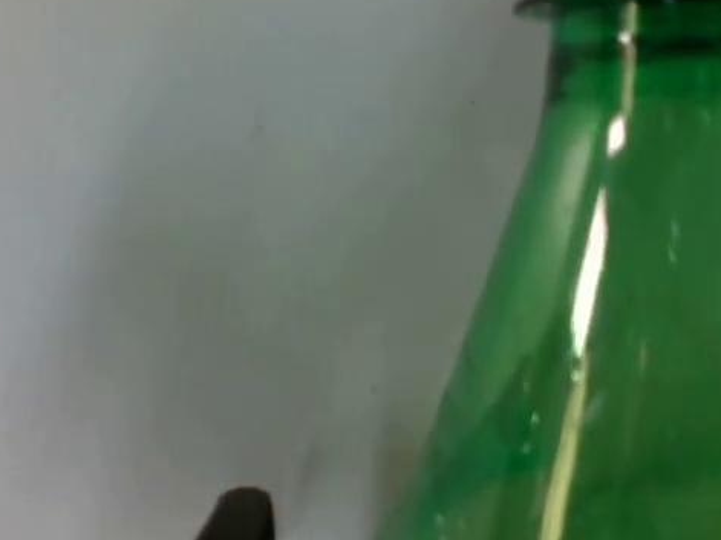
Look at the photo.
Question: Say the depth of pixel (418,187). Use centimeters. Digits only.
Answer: 12.5

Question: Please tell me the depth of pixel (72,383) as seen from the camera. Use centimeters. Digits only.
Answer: 12.8

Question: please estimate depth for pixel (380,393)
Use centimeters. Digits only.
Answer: 12.9

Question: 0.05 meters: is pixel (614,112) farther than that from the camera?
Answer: yep

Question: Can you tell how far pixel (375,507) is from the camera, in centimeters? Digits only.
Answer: 13.1

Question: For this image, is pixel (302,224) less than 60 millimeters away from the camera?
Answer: nope

